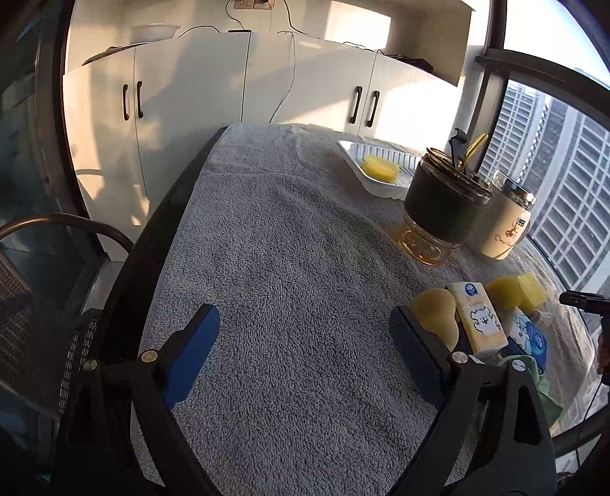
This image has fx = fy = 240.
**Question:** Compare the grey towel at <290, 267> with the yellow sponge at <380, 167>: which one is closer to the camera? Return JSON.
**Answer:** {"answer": "grey towel"}

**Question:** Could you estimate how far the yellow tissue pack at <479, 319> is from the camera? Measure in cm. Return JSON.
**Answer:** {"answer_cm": 15.4}

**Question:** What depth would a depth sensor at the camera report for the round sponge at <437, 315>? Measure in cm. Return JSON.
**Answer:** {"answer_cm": 14.8}

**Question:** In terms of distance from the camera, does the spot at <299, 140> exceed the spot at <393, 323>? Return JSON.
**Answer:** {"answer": true}

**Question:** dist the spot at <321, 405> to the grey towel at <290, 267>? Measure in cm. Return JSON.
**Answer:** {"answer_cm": 11.8}

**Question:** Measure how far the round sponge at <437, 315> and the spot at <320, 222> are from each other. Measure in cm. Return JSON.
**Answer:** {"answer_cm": 16.0}

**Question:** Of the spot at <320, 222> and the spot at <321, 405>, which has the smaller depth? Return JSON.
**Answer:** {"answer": "spot at <321, 405>"}

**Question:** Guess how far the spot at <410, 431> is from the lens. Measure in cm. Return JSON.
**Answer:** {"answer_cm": 10.7}

